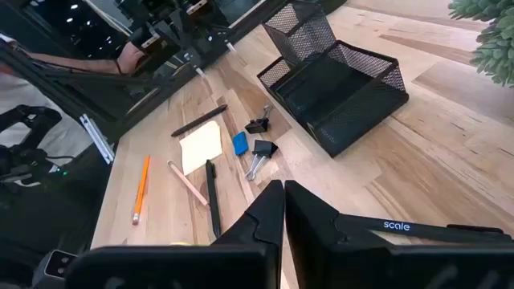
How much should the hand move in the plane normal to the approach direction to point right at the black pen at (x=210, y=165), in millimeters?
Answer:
Left: 89 millimeters, down: 111 millimeters.
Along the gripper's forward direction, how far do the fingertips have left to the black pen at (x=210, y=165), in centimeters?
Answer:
26.1 centimeters.
